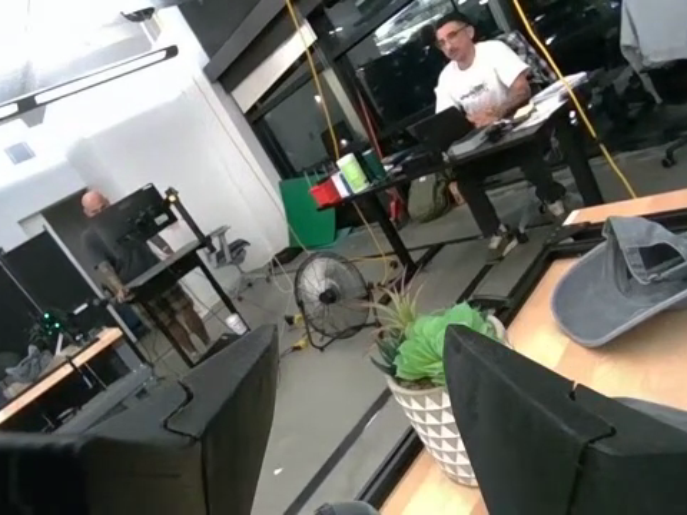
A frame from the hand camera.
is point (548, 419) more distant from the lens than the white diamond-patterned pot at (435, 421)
No
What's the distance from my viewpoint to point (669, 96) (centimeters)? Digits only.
296.5
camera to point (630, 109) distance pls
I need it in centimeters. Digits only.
336.0
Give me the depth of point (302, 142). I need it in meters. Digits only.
4.757
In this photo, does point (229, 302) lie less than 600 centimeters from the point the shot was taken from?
Yes
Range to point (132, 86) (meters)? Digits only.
4.219
